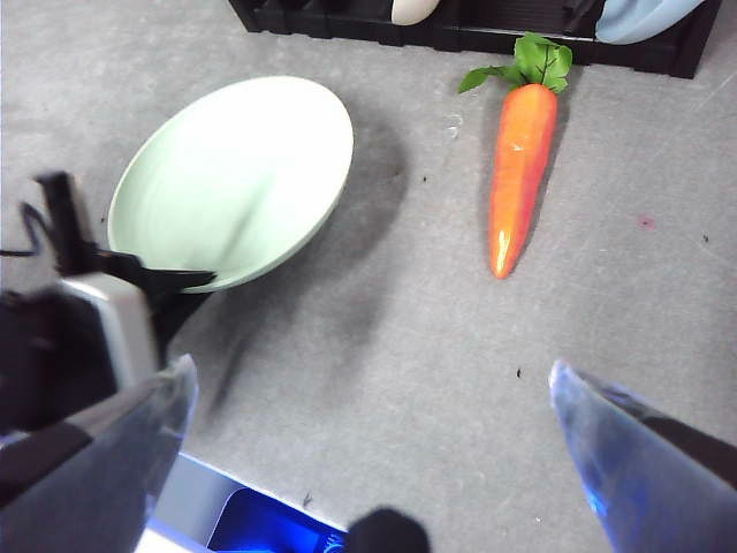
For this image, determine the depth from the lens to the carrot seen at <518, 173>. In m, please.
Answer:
0.352
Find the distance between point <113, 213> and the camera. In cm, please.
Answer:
37.4
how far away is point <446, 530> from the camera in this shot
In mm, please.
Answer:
316
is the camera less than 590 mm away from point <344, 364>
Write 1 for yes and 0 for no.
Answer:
1
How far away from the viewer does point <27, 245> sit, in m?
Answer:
0.491
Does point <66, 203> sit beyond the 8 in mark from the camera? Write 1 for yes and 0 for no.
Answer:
1
